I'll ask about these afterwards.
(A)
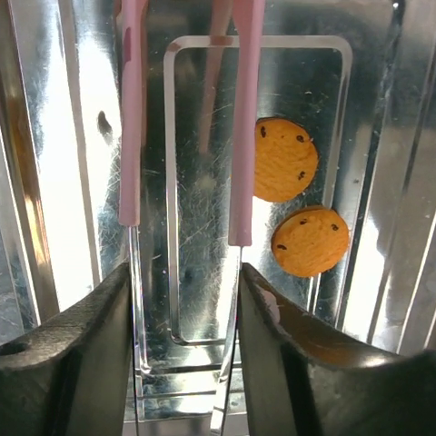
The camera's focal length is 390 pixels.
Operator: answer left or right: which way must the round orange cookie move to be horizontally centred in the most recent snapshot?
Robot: left
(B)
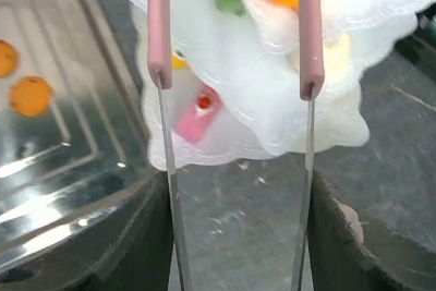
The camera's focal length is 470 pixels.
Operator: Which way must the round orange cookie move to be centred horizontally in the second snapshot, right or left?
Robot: right
